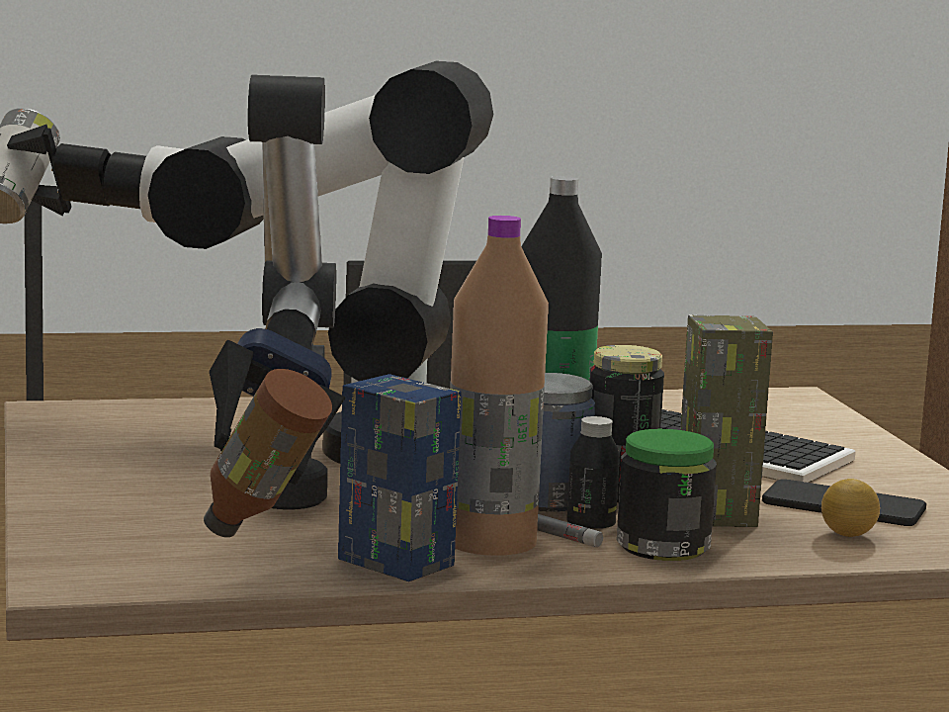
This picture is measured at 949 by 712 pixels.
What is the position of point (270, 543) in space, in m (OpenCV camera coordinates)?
(-0.191, 0.175, 1.854)

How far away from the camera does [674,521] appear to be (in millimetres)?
1837

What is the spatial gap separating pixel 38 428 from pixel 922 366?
455.5cm

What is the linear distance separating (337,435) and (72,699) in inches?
62.46

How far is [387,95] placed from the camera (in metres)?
2.019

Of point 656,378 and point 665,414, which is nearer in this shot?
point 656,378

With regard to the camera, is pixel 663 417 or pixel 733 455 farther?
pixel 663 417

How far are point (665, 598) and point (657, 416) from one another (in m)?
0.268

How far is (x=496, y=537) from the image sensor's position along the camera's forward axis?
1.843m

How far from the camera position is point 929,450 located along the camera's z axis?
5.078 m

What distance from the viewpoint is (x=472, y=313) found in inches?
70.99

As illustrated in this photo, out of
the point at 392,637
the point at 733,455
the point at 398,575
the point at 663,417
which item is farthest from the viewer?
the point at 392,637

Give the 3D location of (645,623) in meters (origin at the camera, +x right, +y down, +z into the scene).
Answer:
(0.343, 0.538, 3.982)

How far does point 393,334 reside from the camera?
207.3cm

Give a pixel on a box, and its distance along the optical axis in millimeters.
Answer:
(730, 407), 1931 millimeters

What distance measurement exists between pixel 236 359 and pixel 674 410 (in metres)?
0.850

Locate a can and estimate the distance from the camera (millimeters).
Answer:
(21, 163), 2145 millimeters

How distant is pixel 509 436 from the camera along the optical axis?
5.978 ft

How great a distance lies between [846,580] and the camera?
1.838m
